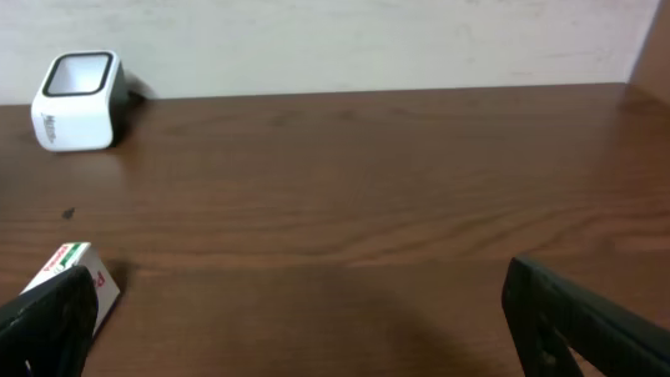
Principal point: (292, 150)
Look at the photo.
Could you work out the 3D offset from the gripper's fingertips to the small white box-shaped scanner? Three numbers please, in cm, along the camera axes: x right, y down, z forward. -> (-24.1, -9.2, 36.6)
